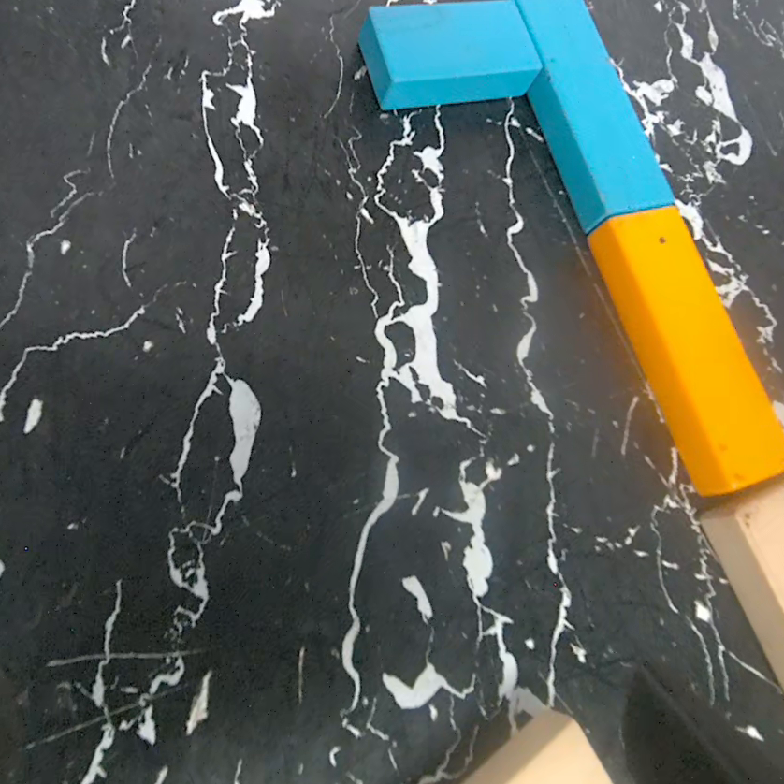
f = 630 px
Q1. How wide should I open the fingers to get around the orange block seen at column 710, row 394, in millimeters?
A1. Approx. 30 mm

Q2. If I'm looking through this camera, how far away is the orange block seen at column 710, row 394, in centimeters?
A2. Approx. 19.1 cm

